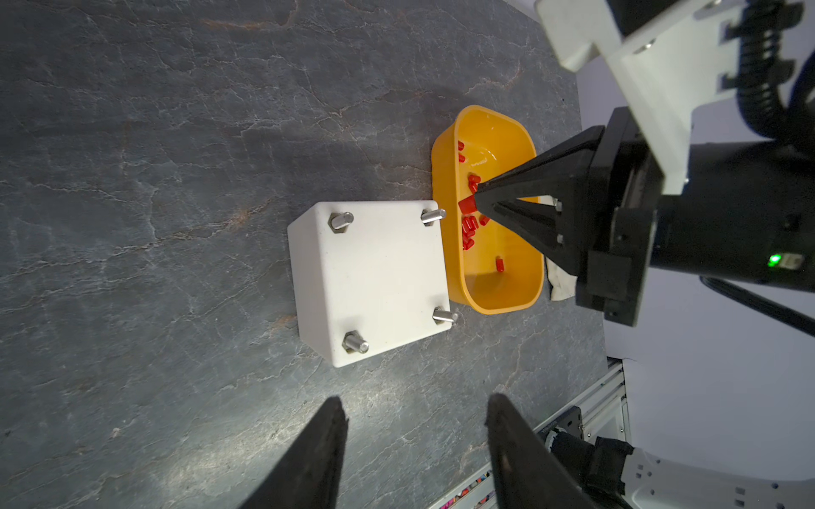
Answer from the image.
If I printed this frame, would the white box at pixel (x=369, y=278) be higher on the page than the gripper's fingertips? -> Yes.
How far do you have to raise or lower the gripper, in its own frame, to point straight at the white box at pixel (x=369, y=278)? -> 2.4cm down.
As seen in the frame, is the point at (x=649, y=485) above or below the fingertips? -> Below.
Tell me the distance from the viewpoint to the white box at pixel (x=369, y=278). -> ~21.0cm.
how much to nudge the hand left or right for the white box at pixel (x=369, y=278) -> 3.0cm to the left.
